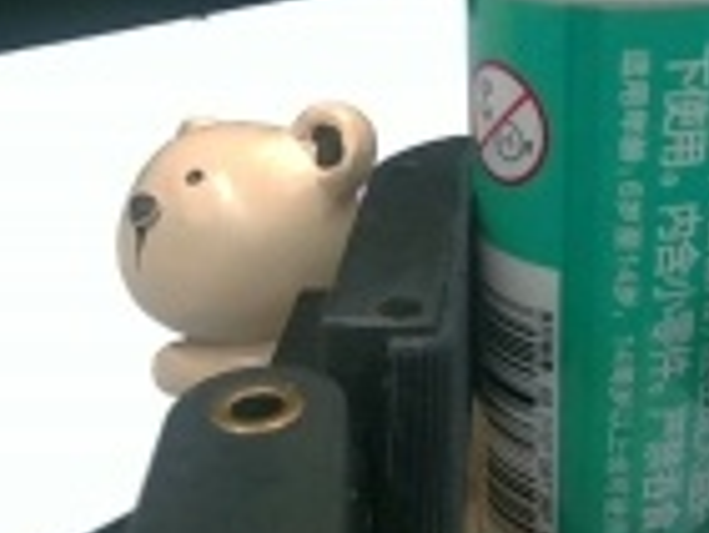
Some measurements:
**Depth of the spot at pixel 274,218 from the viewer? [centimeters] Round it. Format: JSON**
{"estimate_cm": 11}

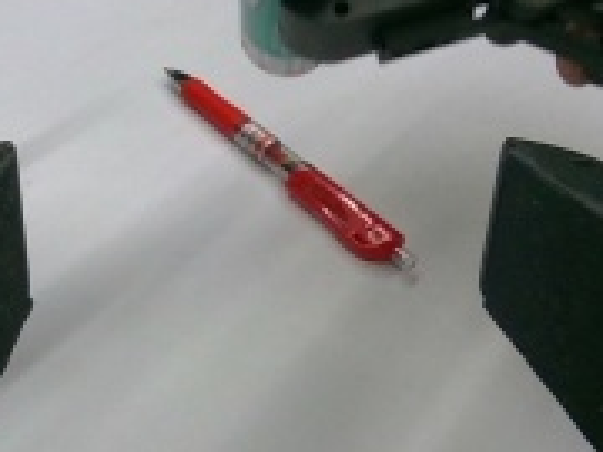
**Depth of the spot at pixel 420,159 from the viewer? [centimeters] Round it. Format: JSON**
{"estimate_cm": 31}

